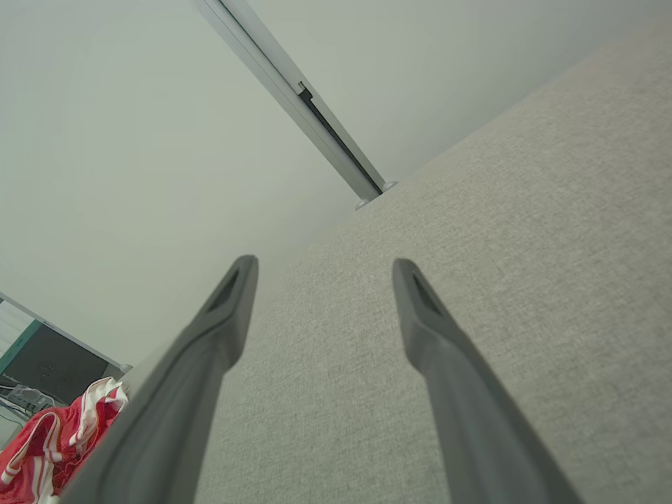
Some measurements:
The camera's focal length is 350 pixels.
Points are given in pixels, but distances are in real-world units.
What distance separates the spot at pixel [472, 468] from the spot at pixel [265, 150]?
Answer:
68.6cm
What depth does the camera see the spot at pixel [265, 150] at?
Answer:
67.9cm
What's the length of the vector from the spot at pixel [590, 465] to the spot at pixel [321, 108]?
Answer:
61.9cm
